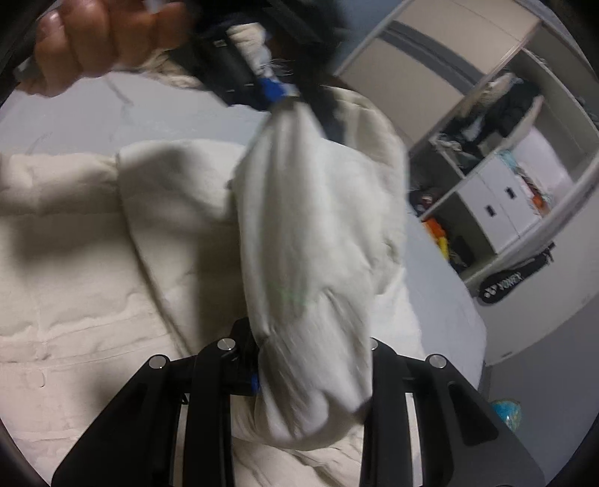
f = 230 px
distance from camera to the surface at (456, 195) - 1.3 m
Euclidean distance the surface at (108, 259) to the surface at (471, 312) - 1.0 m
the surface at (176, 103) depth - 0.4 m
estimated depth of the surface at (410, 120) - 1.3 m
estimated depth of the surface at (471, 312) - 0.7 m
